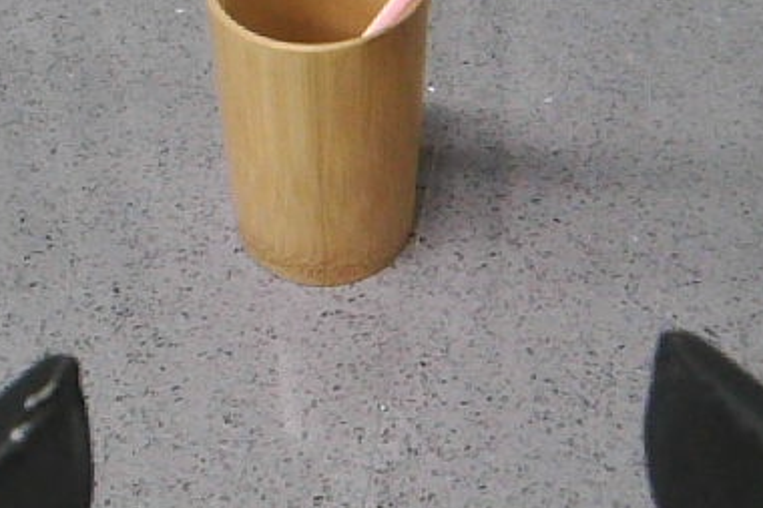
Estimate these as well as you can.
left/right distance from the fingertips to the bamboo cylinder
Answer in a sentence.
The sideways correction needed to align the end effector with the bamboo cylinder is 0.018 m to the left.

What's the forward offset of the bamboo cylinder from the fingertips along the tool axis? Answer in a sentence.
The bamboo cylinder lies ahead of the gripper tips, along the gripper axis, by 0.219 m.

